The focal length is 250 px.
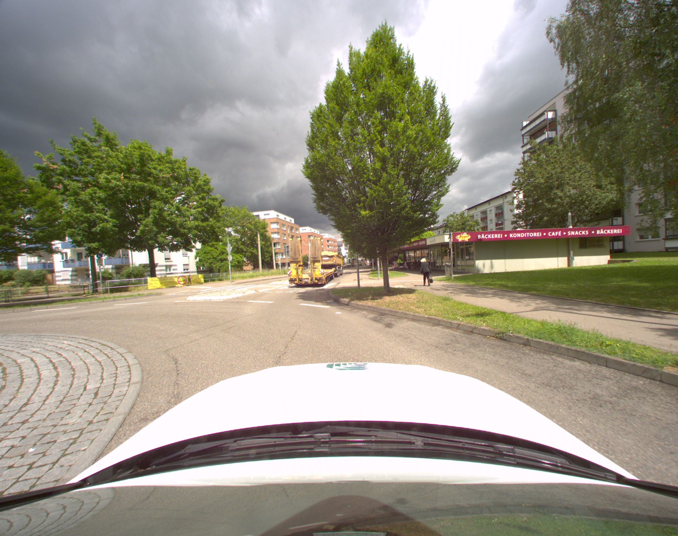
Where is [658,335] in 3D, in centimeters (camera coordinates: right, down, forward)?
(507, 110, 408)

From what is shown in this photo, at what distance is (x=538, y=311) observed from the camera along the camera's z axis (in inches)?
249

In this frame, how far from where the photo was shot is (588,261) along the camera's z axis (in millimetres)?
20683

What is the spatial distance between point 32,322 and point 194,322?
248 inches

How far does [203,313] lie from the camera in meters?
9.50

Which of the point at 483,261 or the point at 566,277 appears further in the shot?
the point at 483,261

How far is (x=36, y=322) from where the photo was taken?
8.92m

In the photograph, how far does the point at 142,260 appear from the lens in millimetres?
36184

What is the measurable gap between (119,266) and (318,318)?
4397 cm

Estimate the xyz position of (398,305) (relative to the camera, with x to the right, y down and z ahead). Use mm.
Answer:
(1815, 1276, 8427)

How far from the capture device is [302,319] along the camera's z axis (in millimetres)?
7703

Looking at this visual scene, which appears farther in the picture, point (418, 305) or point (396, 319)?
point (418, 305)

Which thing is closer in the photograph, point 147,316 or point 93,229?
point 147,316

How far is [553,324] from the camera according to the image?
4.73 metres

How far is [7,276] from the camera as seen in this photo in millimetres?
35272

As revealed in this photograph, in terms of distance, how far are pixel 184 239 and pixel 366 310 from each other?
2177 cm

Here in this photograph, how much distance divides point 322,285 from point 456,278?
31.6ft

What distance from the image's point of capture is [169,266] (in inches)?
1613

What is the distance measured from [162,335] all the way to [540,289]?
12.3 meters

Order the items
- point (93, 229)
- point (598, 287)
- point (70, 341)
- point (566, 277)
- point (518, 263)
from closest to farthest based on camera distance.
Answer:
point (70, 341) < point (598, 287) < point (566, 277) < point (93, 229) < point (518, 263)

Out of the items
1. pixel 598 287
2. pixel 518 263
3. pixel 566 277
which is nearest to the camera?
pixel 598 287

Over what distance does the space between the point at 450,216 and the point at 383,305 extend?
62601 millimetres

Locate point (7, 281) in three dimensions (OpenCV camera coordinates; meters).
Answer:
(-46.86, 2.05, 35.32)
